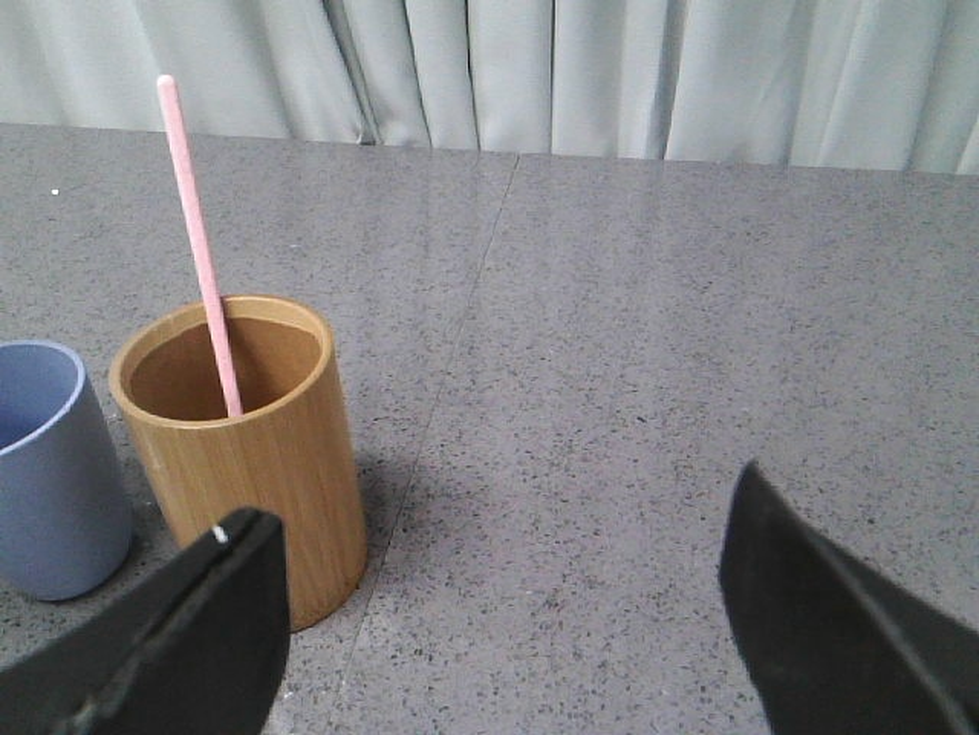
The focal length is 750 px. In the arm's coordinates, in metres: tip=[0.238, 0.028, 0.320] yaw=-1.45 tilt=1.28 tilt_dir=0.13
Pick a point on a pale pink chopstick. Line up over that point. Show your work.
Pale pink chopstick: pixel (219, 345)
Going straight down, the gripper lands: below the picture
Error right in the picture ≈ -0.116 m
Error up in the picture ≈ 0.174 m
Picture right, in the arm's axes = (cos(yaw), sin(yaw)) = (cos(-1.45), sin(-1.45)) = (0.121, -0.993)
Picture up, in the arm's axes = (-sin(yaw), cos(yaw)) = (0.993, 0.121)
Move = error right × picture right + error up × picture up = -0.116 × (0.121, -0.993) + 0.174 × (0.993, 0.121) = (0.159, 0.136) m
Target = tip + move = (0.238, 0.028) + (0.159, 0.136) = (0.397, 0.164) m
Distance to move = √(0.159² + 0.136²) = 0.209 m
Lined up already (within 0.02 m)? 0.209 ≥ 0.02, so no
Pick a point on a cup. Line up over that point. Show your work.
Cup: pixel (66, 513)
Going straight down, the gripper lands: below the picture
Error right in the picture ≈ -0.189 m
Error up in the picture ≈ 0.142 m
Picture right, in the arm's axes = (cos(yaw), sin(yaw)) = (cos(-1.45), sin(-1.45)) = (0.121, -0.993)
Picture up, in the arm's axes = (-sin(yaw), cos(yaw)) = (0.993, 0.121)
Move = error right × picture right + error up × picture up = -0.189 × (0.121, -0.993) + 0.142 × (0.993, 0.121) = (0.118, 0.205) m
Target = tip + move = (0.238, 0.028) + (0.118, 0.205) = (0.356, 0.233) m
Distance to move = √(0.118² + 0.205²) = 0.237 m
Lined up already (within 0.02 m)? 0.237 ≥ 0.02, so no
